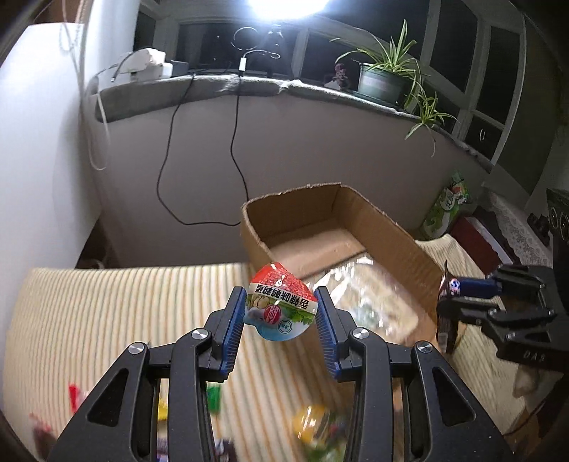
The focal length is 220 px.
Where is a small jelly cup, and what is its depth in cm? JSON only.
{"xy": [279, 307], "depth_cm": 10.3}
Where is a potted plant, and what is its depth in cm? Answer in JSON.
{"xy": [384, 82], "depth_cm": 43.5}
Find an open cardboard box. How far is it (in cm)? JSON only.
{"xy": [384, 227], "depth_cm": 27.0}
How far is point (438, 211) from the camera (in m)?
0.724
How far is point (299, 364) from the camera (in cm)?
17.8
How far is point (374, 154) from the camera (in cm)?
53.8
